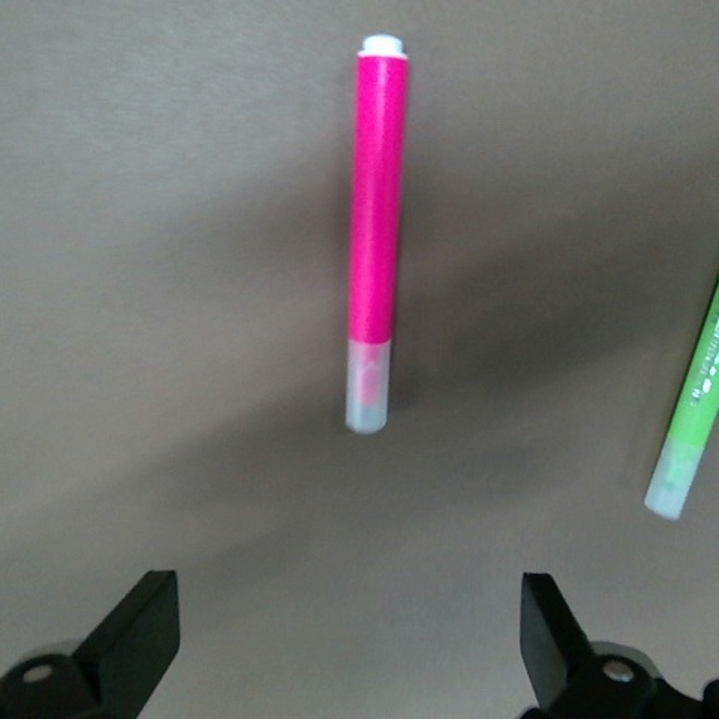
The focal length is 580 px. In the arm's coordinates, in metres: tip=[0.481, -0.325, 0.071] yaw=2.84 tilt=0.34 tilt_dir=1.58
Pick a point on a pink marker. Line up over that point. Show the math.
Pink marker: at (381, 60)
Spot straight below the gripper: (340, 447)
Error right in the image ≈ 0.019 m
Error up in the image ≈ 0.138 m
Image right, in the arm's axes = (cos(yaw), sin(yaw)) = (cos(2.84), sin(2.84)) = (-0.955, 0.297)
Image up, in the arm's axes = (-sin(yaw), cos(yaw)) = (-0.297, -0.955)
Move = error right × image right + error up × image up = 0.019 × (-0.955, 0.297) + 0.138 × (-0.297, -0.955) = (-0.059, -0.126) m
Target = tip + move = (0.481, -0.325) + (-0.059, -0.126) = (0.422, -0.451) m
Distance to move = √((-0.059)² + (-0.126)²) = 0.139 m
Already lined up (within 0.02 m)? 0.139 ≥ 0.02, so no
